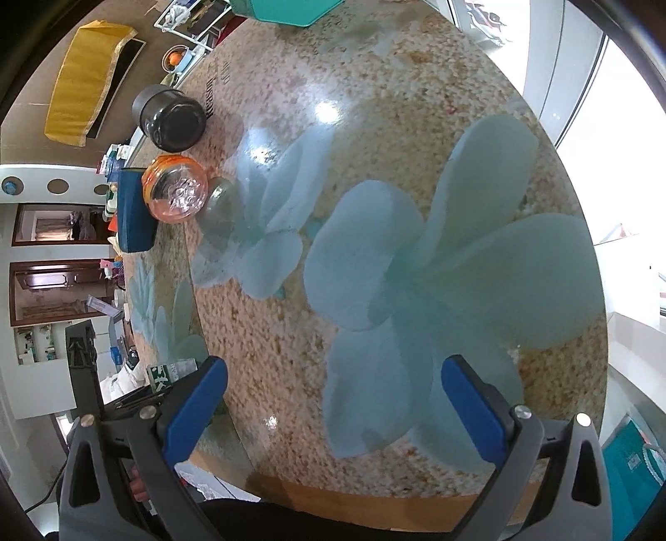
The estimated depth of the spot at pixel [336, 215] from the camera is 15 cm.
In this photo, of the spot at pixel [342, 487] and the spot at pixel [475, 236], the more distant one is the spot at pixel [342, 487].
From the spot at pixel [475, 236] to the spot at pixel [342, 487] it is 21 cm.
Between the spot at pixel [336, 215] and the spot at pixel [427, 402], the distance is 13 cm.
The z-distance from the camera to the spot at pixel [427, 402] is 13 cm.
